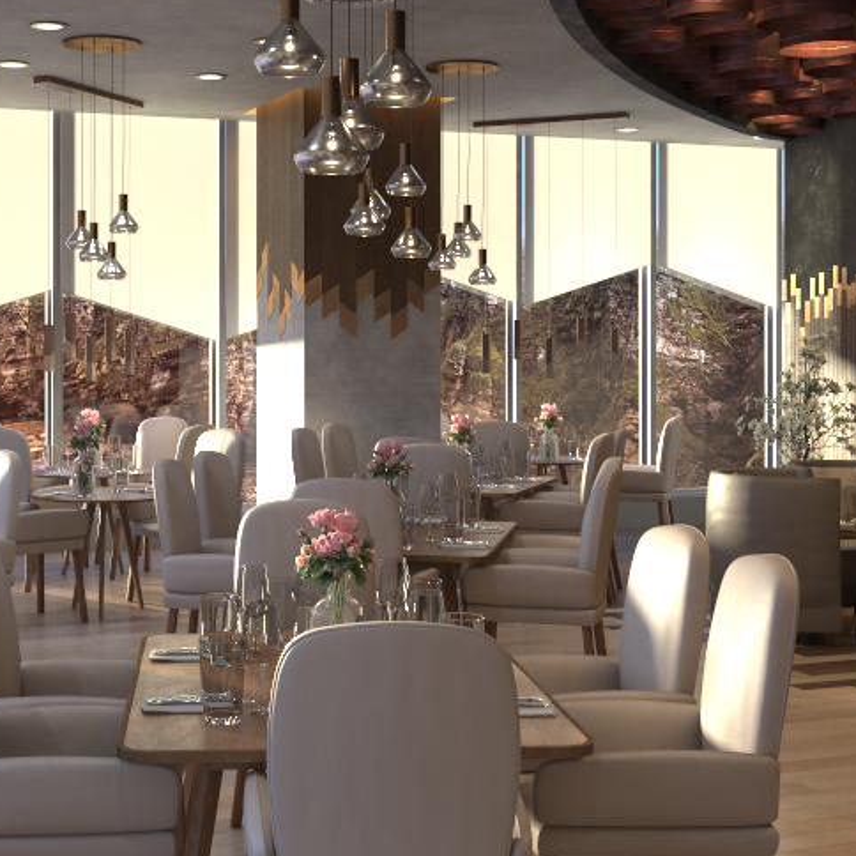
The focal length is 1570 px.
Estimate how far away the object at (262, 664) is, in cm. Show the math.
Opposite edges: (263, 597), (266, 717)
Physical size ≈ 25.9 cm
Apparent size = √((266 - 263)² + (717 - 597)²) = 120 px
Depth = focal length × physical size / apparent size = 1570 × 25.9 / 120 = 338.9 cm
